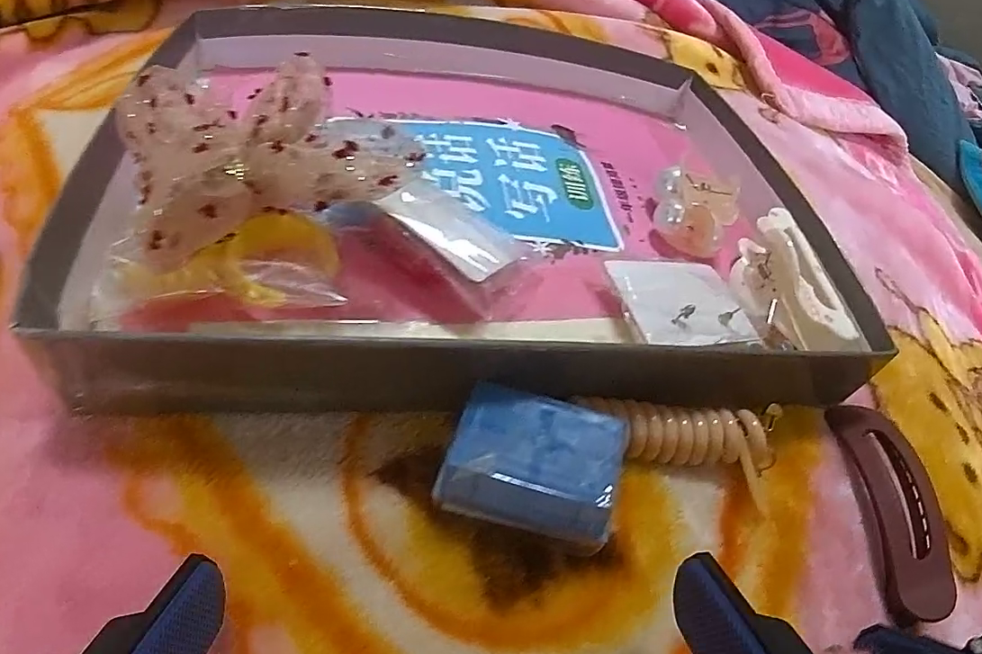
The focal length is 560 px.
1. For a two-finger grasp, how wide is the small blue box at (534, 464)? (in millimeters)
40 millimetres
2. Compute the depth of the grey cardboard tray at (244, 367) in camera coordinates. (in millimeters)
127 millimetres
